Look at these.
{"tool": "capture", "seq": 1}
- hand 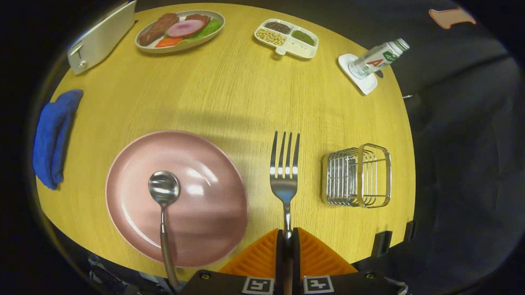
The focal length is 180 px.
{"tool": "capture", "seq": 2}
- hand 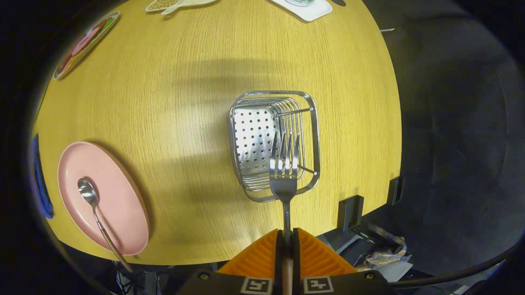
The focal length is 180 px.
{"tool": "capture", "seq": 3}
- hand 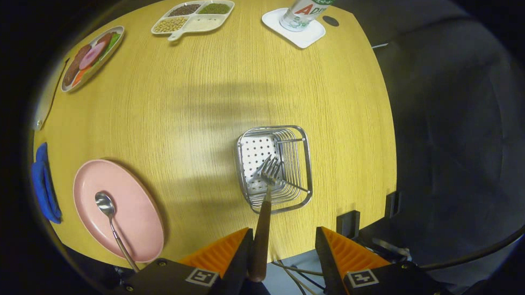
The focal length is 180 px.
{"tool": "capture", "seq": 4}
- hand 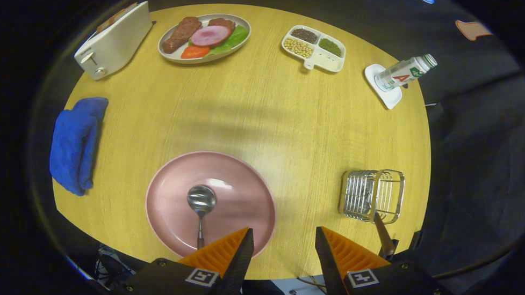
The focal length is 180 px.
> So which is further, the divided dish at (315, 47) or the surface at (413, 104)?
the surface at (413, 104)
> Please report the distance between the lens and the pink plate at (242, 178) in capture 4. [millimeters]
approx. 264 mm
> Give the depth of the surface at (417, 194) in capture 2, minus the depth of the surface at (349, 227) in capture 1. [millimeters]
334 mm
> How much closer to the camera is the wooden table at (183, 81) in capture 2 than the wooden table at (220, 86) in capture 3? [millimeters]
63 mm
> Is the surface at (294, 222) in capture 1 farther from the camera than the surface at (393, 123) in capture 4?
no
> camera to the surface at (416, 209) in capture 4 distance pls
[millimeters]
approx. 357 mm
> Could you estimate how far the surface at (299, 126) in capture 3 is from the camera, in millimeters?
approx. 307 mm
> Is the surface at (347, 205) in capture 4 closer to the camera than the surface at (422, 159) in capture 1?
yes
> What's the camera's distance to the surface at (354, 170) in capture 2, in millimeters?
approx. 316 mm
